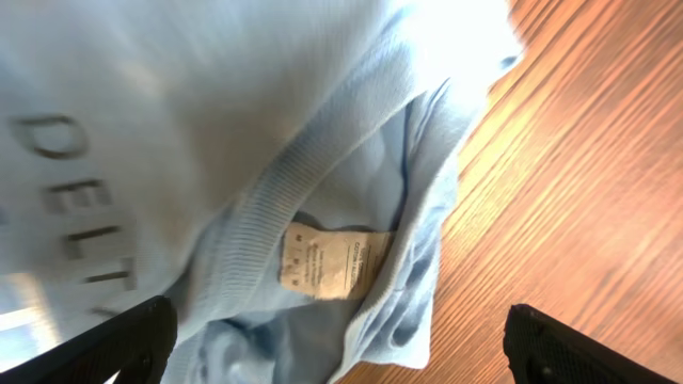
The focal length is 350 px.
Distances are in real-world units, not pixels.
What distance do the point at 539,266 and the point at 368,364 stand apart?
11.3cm

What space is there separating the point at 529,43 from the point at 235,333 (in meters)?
0.169

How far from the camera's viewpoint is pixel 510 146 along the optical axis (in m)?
0.158

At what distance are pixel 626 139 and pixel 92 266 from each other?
0.230 metres

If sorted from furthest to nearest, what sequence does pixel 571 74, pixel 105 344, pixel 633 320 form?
1. pixel 633 320
2. pixel 571 74
3. pixel 105 344

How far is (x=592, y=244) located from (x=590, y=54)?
0.105 m

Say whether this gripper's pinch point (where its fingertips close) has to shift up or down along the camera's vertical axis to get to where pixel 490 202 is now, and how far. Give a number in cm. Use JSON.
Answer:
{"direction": "up", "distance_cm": 2.9}

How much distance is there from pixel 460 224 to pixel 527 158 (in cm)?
4.4

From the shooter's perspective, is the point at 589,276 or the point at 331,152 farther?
the point at 589,276

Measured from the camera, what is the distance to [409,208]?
0.386 feet

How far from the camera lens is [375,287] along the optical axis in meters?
0.127

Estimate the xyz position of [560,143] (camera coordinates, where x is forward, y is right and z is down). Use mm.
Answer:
(162, 103, -23)

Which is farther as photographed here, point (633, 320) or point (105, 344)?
point (633, 320)

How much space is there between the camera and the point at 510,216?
175 millimetres

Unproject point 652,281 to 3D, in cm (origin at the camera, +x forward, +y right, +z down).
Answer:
(21.4, 19.3, 5.5)

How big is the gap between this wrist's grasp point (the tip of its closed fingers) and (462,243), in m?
0.104

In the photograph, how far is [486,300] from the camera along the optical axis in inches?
7.79

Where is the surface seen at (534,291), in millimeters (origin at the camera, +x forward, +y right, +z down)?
(201, 112, 58)

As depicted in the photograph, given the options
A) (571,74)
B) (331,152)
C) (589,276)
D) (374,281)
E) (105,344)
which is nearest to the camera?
(105,344)

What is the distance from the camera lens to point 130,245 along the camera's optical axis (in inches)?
4.23

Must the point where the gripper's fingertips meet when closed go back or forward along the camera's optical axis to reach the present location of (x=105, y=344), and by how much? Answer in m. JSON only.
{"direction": "back", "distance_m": 0.028}

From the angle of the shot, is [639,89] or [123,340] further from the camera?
[639,89]

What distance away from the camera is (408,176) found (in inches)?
4.59

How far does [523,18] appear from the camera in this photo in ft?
0.443

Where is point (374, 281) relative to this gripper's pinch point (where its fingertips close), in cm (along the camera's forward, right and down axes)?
(3.2, 1.2, -0.1)

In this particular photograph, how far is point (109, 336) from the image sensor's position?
69mm

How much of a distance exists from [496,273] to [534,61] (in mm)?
110
